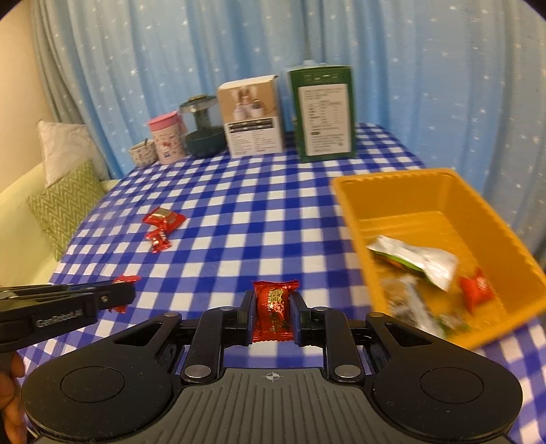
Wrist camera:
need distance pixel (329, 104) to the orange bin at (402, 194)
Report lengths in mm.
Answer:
Around 235 millimeters.
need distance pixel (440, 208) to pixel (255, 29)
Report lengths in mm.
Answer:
Around 787 millimeters.
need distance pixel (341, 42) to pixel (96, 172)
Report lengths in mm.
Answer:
Around 1307 millimeters.
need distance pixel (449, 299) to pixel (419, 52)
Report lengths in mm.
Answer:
Around 719 millimeters.
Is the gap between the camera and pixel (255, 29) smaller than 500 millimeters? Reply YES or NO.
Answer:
NO
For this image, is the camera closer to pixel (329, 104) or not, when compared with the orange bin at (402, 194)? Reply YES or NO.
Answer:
NO
